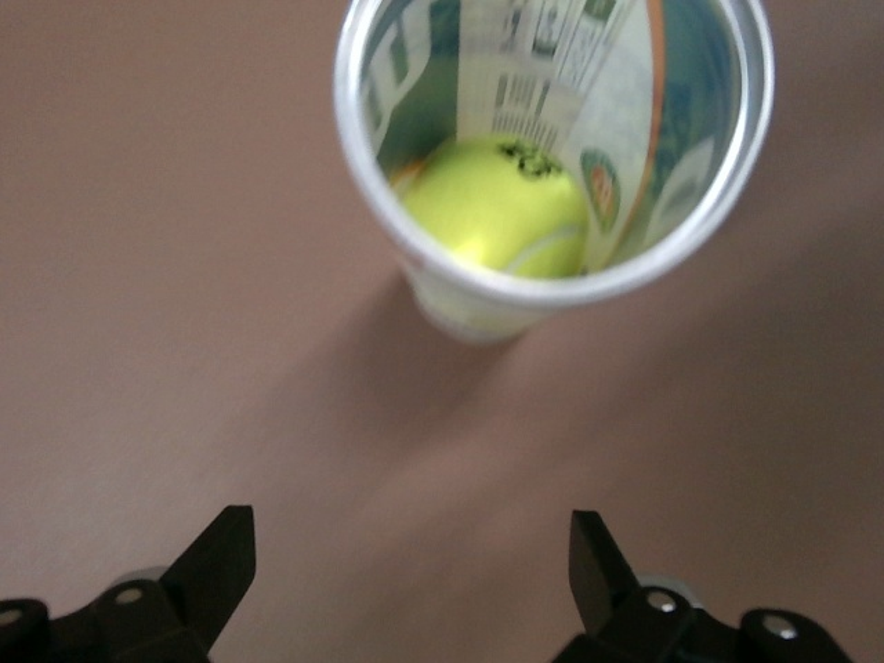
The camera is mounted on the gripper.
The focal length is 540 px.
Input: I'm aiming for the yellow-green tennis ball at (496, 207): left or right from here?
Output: The answer is right.
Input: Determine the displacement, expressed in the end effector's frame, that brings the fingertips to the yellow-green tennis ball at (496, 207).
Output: The gripper should go 0.027 m right, 0.103 m up and 0.021 m forward.
